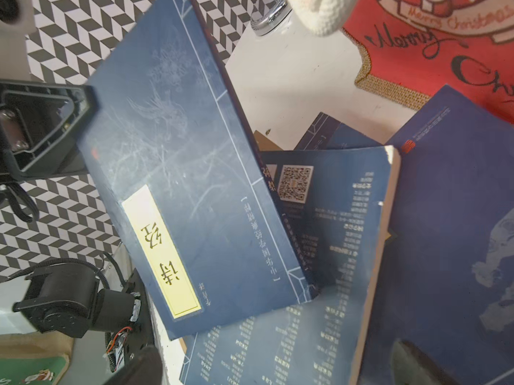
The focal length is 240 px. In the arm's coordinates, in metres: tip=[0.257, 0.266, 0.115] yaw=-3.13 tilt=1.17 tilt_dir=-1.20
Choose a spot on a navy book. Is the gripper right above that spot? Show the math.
Navy book: at (269, 369)
Spot straight below the gripper: (323, 364)
Gap right in the picture ≈ -0.036 m
Gap up in the picture ≈ -0.002 m
Picture right, in the arm's axes = (cos(yaw), sin(yaw)) = (cos(-3.13), sin(-3.13)) = (-1.000, -0.012)
Picture up, in the arm's axes = (-sin(yaw), cos(yaw)) = (0.012, -1.000)
Move = gap right × picture right + gap up × picture up = -0.036 × (-1.000, -0.012) + (-0.002) × (0.012, -1.000) = (0.036, 0.002) m
Target = tip + move = (0.257, 0.266) + (0.036, 0.002) = (0.293, 0.268) m
Length of the move = √(0.036² + 0.002²) = 0.036 m
Lined up (within 0.02 m)? 0.036 ≥ 0.02, so no
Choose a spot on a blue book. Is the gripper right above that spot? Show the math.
Blue book: at (168, 147)
Spot straight below the gripper: (323, 364)
Gap right in the picture ≈ -0.038 m
Gap up in the picture ≈ 0.103 m
Picture right, in the arm's axes = (cos(yaw), sin(yaw)) = (cos(-3.13), sin(-3.13)) = (-1.000, -0.012)
Picture up, in the arm's axes = (-sin(yaw), cos(yaw)) = (0.012, -1.000)
Move = gap right × picture right + gap up × picture up = -0.038 × (-1.000, -0.012) + 0.103 × (0.012, -1.000) = (0.039, -0.103) m
Target = tip + move = (0.257, 0.266) + (0.039, -0.103) = (0.296, 0.163) m
Length of the move = √(0.039² + (-0.103)²) = 0.110 m
Lined up (within 0.02 m)? 0.110 ≥ 0.02, so no
